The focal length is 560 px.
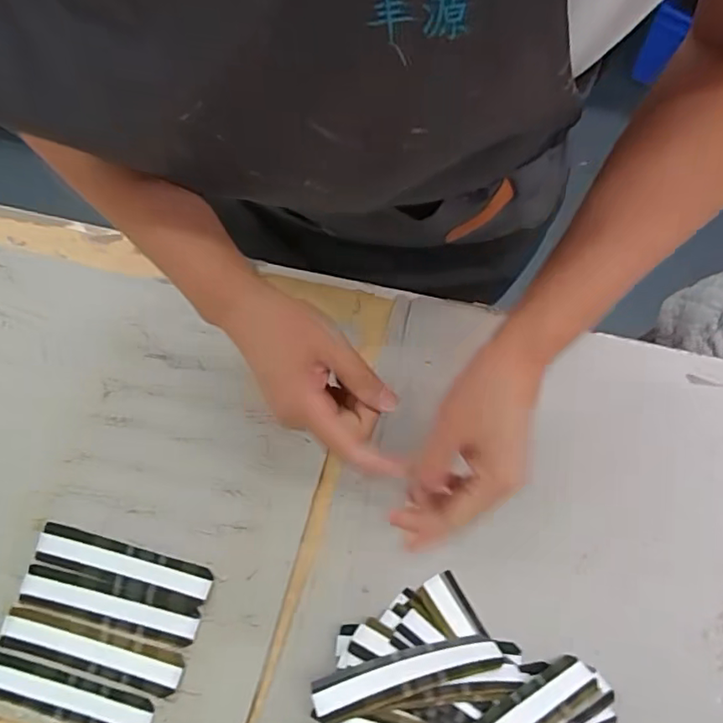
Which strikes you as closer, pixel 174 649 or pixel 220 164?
pixel 220 164

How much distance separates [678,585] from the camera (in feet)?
1.358

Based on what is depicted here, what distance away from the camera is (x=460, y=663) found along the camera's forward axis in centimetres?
38.2

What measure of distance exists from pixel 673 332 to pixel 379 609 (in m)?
0.624

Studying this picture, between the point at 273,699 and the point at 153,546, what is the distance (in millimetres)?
152

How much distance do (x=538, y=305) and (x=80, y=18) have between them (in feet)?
0.782

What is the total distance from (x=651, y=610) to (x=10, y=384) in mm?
560

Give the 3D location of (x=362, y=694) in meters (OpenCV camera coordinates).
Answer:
(0.001, 0.234, 0.366)

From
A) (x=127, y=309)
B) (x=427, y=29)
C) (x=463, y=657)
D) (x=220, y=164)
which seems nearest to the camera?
(x=427, y=29)

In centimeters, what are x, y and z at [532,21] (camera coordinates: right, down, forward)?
(6.0, -11.6, 20.9)

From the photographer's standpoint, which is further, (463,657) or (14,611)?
(14,611)

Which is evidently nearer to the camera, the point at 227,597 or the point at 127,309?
the point at 227,597

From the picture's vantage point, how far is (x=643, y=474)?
45.1cm

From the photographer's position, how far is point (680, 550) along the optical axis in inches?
16.68

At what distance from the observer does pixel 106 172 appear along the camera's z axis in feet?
1.101

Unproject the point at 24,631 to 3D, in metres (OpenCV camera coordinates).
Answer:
(-0.258, 0.209, 0.421)

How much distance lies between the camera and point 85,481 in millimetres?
464

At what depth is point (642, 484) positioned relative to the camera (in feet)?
1.471

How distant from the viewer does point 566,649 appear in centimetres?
40.0

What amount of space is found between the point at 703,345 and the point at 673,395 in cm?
36.4

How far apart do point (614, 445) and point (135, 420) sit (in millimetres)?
407

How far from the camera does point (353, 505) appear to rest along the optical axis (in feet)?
1.474

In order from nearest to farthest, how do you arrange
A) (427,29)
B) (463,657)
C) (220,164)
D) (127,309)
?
1. (427,29)
2. (220,164)
3. (463,657)
4. (127,309)
